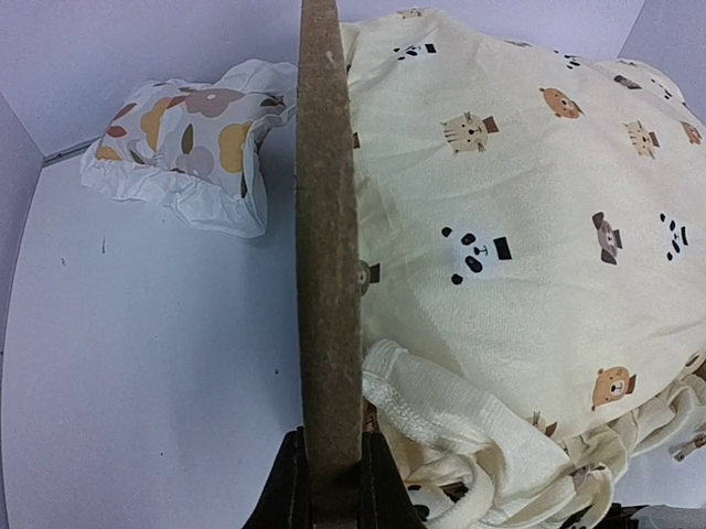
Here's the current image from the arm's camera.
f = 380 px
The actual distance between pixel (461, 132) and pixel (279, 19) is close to 15.3 inches.
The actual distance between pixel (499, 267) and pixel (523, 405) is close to 2.6 inches.
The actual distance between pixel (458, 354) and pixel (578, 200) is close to 4.3 inches.
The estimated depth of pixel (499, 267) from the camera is 6.7 inches.
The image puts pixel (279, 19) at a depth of 17.6 inches.
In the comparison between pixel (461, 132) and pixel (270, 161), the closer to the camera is pixel (461, 132).
